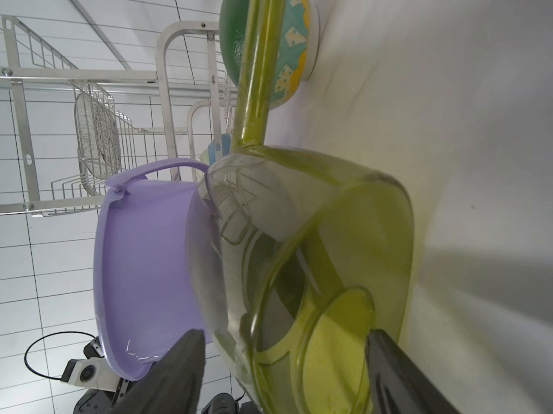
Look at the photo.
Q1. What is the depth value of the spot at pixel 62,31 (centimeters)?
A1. 46.1

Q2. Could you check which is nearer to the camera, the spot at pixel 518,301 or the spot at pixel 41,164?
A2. spot at pixel 518,301

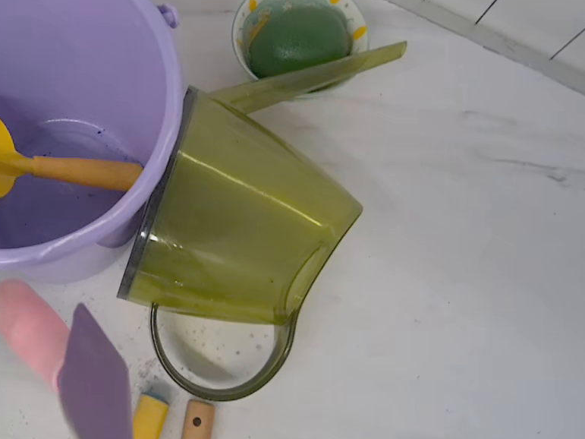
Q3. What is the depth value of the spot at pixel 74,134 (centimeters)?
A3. 46.1

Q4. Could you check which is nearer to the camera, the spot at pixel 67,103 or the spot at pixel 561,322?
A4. spot at pixel 67,103

